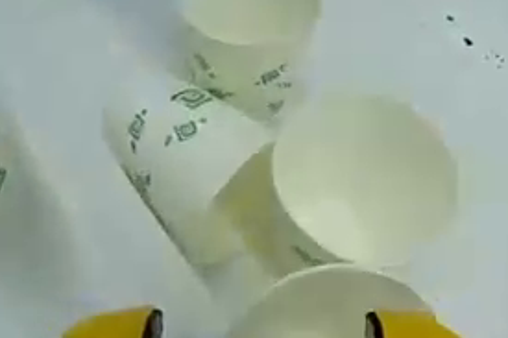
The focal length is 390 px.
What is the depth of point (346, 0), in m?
0.34
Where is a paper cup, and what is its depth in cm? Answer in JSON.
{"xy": [252, 15], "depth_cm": 18.7}
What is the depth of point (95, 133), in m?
0.23
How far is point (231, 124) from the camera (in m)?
0.16
